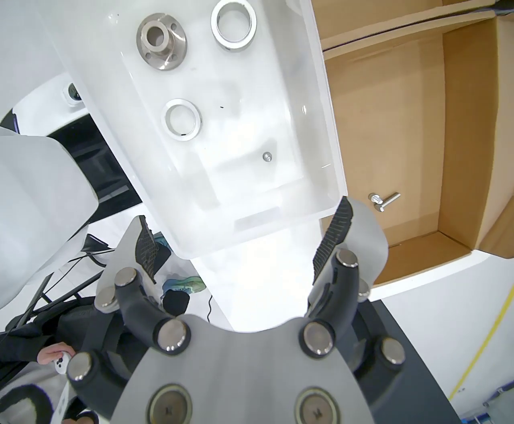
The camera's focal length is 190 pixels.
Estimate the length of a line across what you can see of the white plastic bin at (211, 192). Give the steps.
Real size: about 19.9 cm
Edges: (101, 132), (327, 84)
Size in pixels = sqrt((327 - 101)^2 + (132 - 84)^2) = 231 px
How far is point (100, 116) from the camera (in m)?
0.165
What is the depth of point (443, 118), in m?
0.246
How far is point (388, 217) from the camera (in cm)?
31.1
